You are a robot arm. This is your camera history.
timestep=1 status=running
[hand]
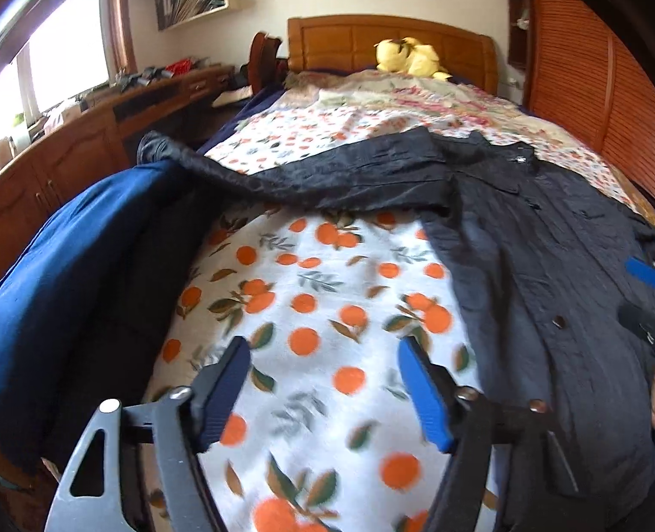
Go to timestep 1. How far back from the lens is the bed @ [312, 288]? 20.0 centimeters
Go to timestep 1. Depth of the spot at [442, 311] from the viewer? 18.0 centimeters
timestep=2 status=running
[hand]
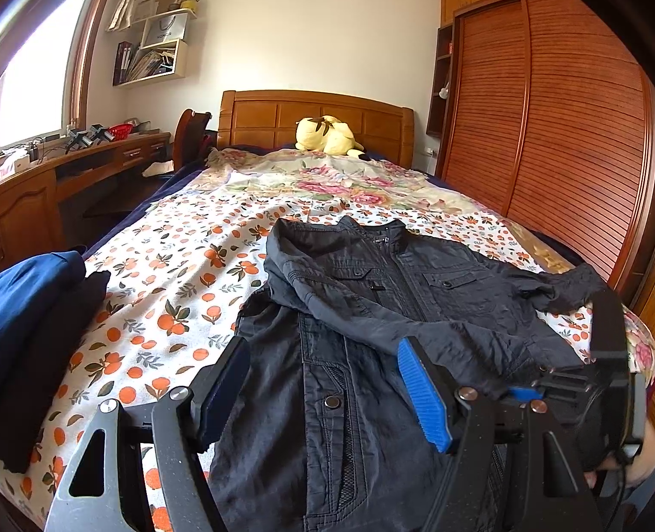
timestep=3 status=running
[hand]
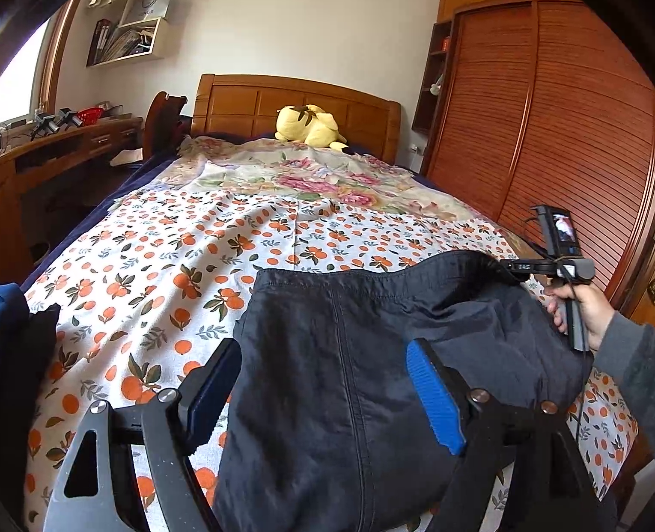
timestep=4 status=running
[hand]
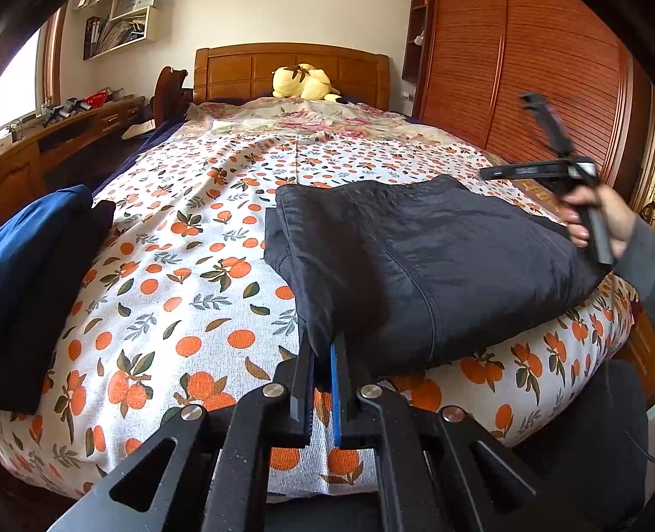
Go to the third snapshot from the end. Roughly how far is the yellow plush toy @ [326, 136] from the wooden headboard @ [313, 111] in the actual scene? 29.5 centimeters
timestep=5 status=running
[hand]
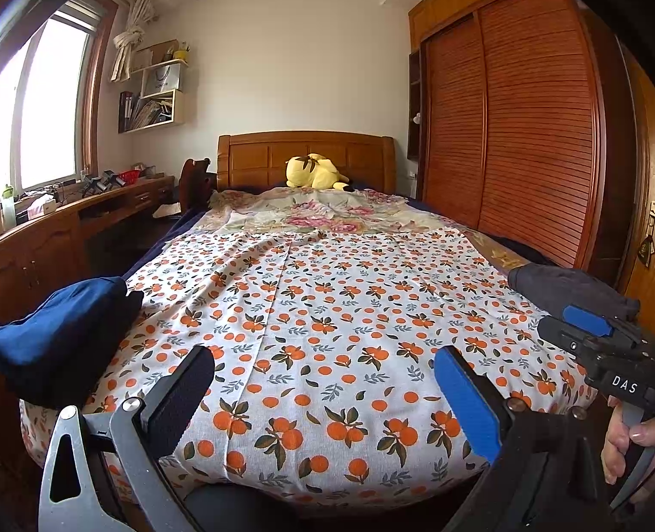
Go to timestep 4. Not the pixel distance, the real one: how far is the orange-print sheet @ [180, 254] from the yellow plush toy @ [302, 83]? 154.4 centimeters
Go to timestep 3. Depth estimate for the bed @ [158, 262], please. 35.4 centimeters
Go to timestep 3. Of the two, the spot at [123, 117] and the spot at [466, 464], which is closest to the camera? The spot at [466, 464]
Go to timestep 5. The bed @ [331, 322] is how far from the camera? 48.8 centimeters
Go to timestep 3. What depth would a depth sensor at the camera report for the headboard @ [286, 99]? 142.8 centimeters
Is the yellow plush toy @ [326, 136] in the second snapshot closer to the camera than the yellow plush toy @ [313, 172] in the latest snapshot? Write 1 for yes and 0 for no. 1
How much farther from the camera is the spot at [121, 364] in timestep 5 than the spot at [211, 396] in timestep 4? 17.9 centimeters
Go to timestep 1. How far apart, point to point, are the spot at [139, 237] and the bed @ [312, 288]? 15.1 centimeters
